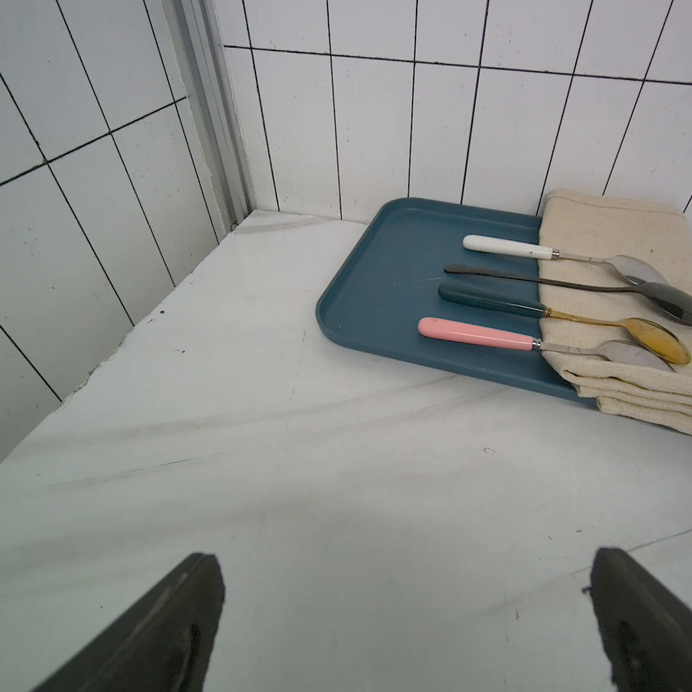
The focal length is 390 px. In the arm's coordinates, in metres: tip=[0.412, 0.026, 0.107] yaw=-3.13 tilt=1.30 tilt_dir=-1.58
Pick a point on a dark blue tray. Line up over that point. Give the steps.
Dark blue tray: at (378, 282)
Where the gripper would land: (380, 661)
Gap right in the picture ≈ -0.005 m
Gap up in the picture ≈ 0.244 m
Picture right, in the arm's axes = (cos(yaw), sin(yaw)) = (cos(-3.13), sin(-3.13)) = (-1.000, -0.012)
Picture up, in the arm's axes = (-sin(yaw), cos(yaw)) = (0.012, -1.000)
Move = gap right × picture right + gap up × picture up = -0.005 × (-1.000, -0.012) + 0.244 × (0.012, -1.000) = (0.008, -0.244) m
New position = tip + move = (0.412, 0.026) + (0.008, -0.244) = (0.420, -0.218) m
Length of the move = √(0.008² + (-0.244)²) = 0.244 m
Lined up before the move (within 0.02 m)? 0.244 ≥ 0.02, so no
